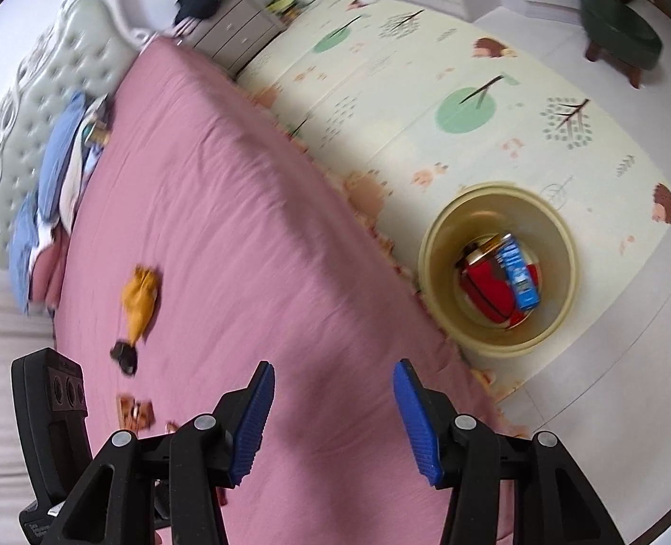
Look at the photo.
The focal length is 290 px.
pixel column 396, row 188 camera range: 80.5 cm
distance pixel column 183, row 192 to pixel column 420, row 521: 55.3 cm
distance camera to pixel column 183, row 192: 43.2 cm
greater camera distance (pixel column 393, row 296, pixel column 311, row 446): pixel column 393, row 296
